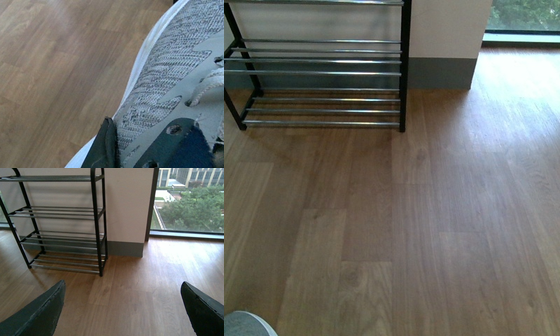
Looking at the grey herringbone-knit sneaker at (175, 82) and the point at (80, 12), what sits nearer the lens is the grey herringbone-knit sneaker at (175, 82).
Between the point at (53, 165) and the point at (108, 40), the one lying at greater depth is the point at (108, 40).
Of the point at (1, 22) and the point at (214, 12), nearest the camera position is the point at (214, 12).
